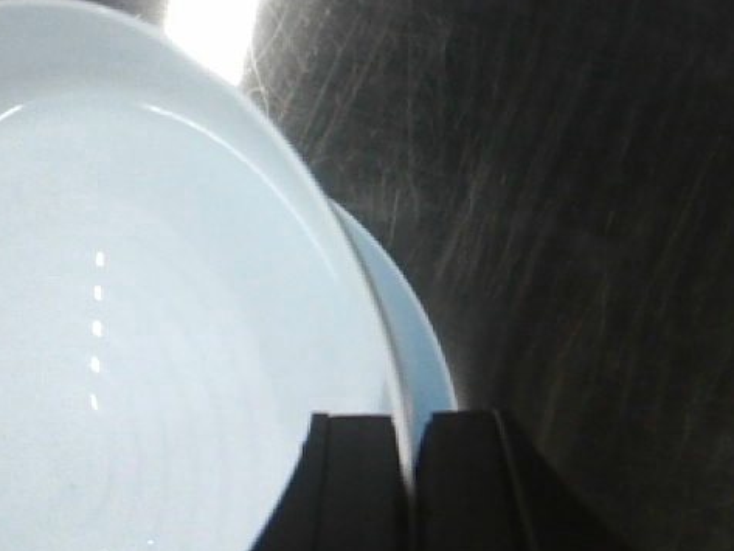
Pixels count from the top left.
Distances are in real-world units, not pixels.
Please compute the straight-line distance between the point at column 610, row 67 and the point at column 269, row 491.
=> 164 mm.
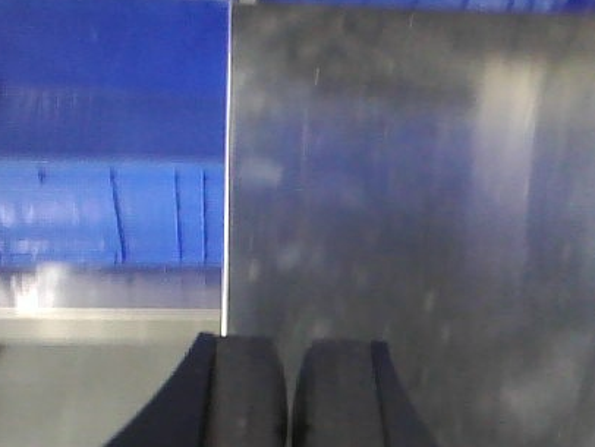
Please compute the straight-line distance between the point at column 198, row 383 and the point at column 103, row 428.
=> 1106 mm.
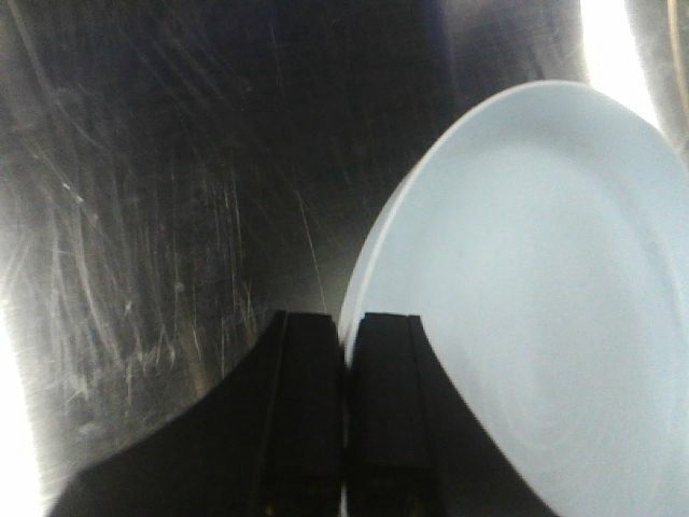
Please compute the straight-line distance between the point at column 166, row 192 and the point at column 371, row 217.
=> 99 mm.
